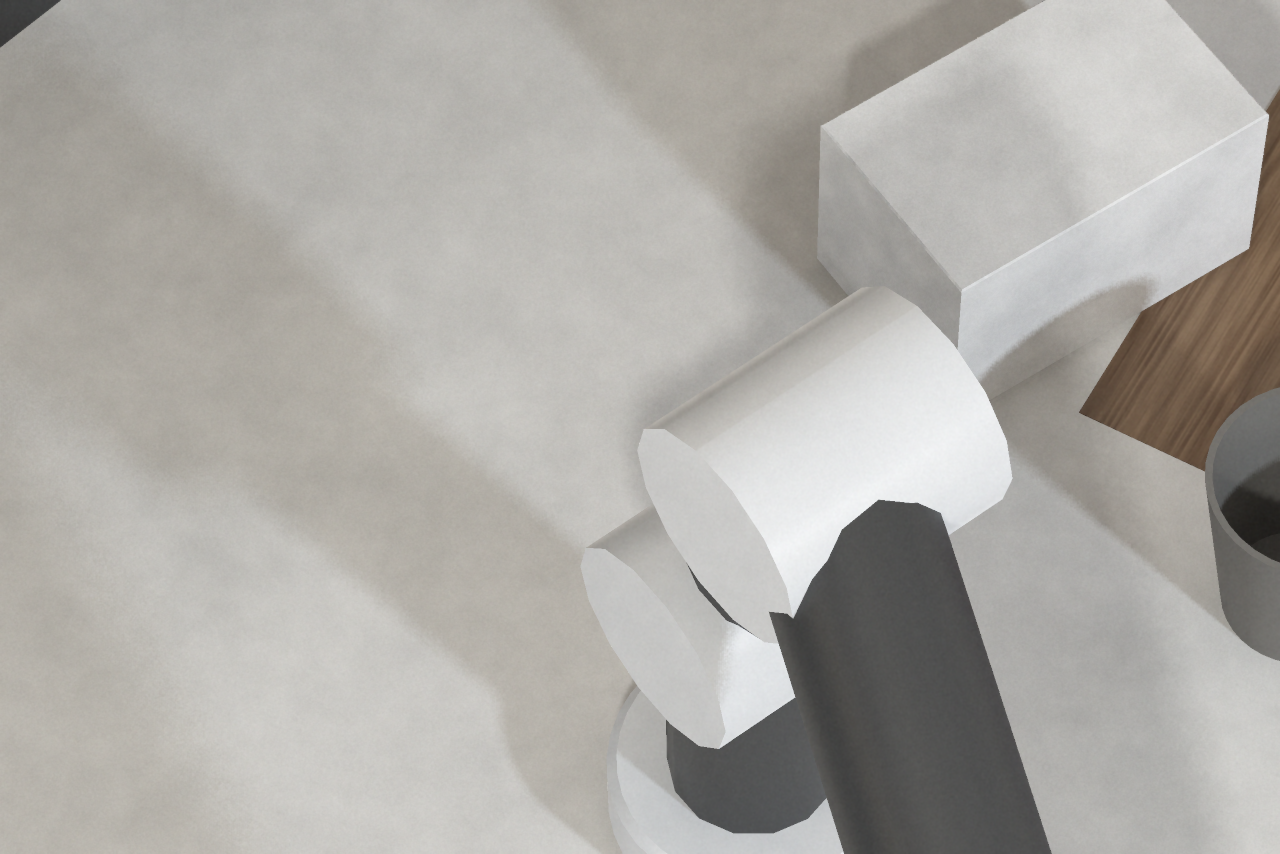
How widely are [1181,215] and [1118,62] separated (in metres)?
0.068

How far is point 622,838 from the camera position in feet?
6.775

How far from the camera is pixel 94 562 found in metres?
2.155

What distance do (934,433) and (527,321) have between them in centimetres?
45.8

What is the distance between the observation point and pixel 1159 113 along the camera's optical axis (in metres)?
2.144

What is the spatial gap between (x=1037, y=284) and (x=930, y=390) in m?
0.358

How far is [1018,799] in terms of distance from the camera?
5.763ft

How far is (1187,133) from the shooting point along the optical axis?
84.20 inches

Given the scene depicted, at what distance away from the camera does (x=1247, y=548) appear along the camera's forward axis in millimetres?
2044

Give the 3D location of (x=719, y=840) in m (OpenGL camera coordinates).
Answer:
(0.031, -0.161, -2.045)

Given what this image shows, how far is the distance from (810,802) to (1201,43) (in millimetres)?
367

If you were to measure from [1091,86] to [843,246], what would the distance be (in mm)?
125

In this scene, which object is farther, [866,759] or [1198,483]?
[1198,483]

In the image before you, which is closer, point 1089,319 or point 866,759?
point 866,759

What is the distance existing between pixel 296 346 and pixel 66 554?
136 millimetres

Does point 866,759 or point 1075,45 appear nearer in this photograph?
point 866,759

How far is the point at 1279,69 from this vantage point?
2277 mm

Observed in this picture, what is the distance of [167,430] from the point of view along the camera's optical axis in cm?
218.8

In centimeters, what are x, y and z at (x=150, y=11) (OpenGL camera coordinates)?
(-21.4, 18.2, -230.2)

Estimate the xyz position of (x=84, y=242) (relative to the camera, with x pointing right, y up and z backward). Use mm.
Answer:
(-237, 79, -2239)

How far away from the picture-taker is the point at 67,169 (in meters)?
2.259
